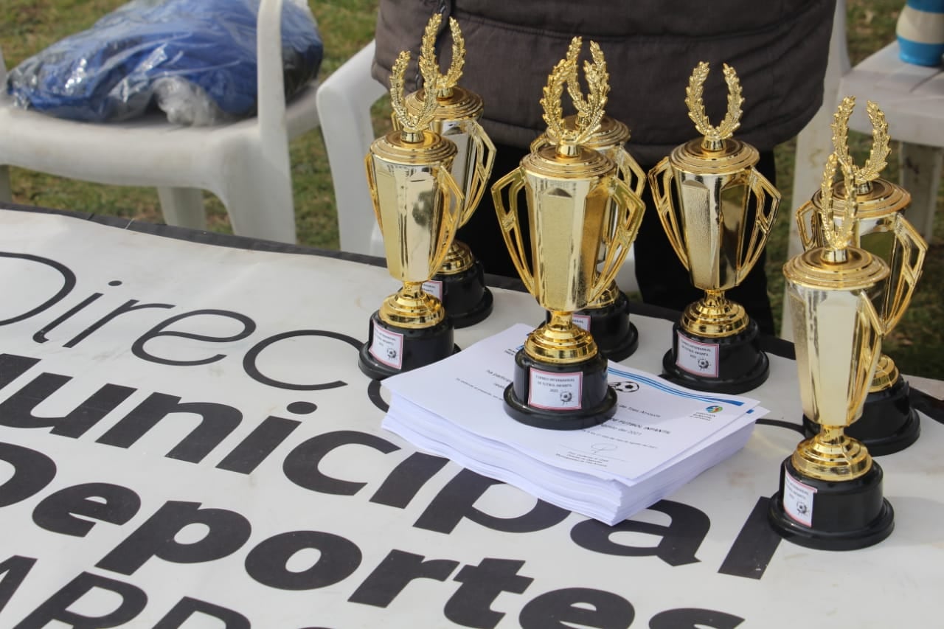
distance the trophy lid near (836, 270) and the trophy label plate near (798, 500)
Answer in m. 0.198 metres.
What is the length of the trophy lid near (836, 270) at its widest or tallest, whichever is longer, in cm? 7.8 centimetres.
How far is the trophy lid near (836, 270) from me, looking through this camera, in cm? 133.0 centimetres.
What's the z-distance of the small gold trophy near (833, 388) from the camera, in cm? 137.1 centimetres.
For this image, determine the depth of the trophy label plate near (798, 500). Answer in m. 1.407 metres.
